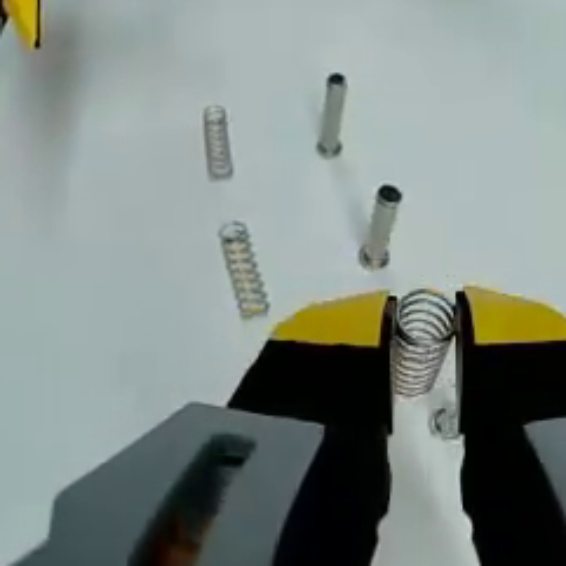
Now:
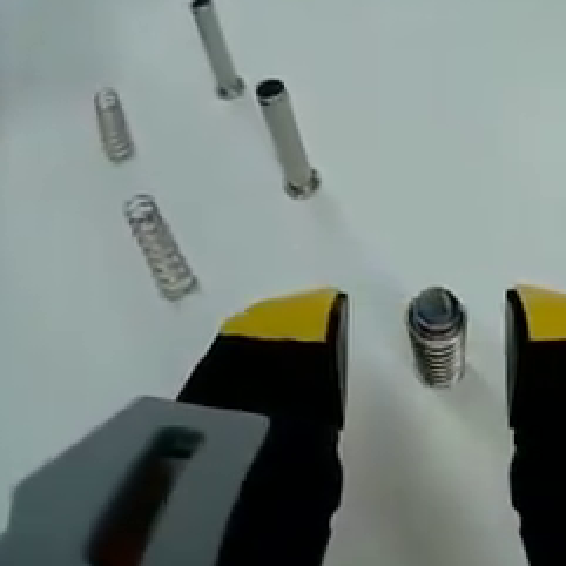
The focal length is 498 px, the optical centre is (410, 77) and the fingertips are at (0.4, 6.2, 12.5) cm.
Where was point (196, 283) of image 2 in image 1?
[266, 307]
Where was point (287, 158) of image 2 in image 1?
[373, 237]
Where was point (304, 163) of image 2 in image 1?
[382, 245]
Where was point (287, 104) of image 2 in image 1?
[395, 210]
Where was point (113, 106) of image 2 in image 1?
[220, 122]
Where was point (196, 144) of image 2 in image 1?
[289, 187]
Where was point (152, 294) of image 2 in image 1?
[230, 308]
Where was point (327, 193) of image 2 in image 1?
[390, 269]
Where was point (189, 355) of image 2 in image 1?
[240, 363]
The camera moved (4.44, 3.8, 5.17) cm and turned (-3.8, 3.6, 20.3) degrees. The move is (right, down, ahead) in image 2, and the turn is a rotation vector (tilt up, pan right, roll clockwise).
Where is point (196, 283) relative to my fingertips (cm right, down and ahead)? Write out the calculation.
Same point in image 1: (266, 307)
Lens distortion: too large to triangulate
Depth ≈ 17.6 cm
Right of the camera ≈ -8.7 cm
Down from the camera ≈ 8.3 cm
From the fingertips = (right, down, depth) - fingertips = (-8.7, 8.3, 17.6) - (0.4, 6.2, 12.5) = (-9.1, 2.1, 5.1) cm
Between the fingers? no
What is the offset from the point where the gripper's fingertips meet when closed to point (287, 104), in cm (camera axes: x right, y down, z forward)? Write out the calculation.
Same point in image 1: (395, 210)
Lens distortion: small
Without the rotation = (395, 210) rotated by (3.8, -3.6, -20.3) degrees = (405, 178)
Disparity in x = 405 - 287 = 118 px
Pixels from centre = 405 - 410 = -5 px
Depth = (focal length * move right - pixels from centre * move ahead) / disparity = (498 * 4.44 - (-5) * 5.17) / 118 = (2211.12 - (-25.85)) / 118 = 2236.97 / 118 = 19.0 cm
Right of the camera = (x - centre x) * depth / focal length = (287 - 410) * 19.0 / 498 = -4.7 cm
Down from the camera = (y - centre y) * depth / focal length = (104 - 77) * 19.0 / 498 = 1.0 cm
From the fingertips = (right, down, depth) - fingertips = (-4.7, 1.0, 19.0) - (0.4, 6.2, 12.5) = (-5.1, -5.2, 6.5) cm
Between the fingers? no
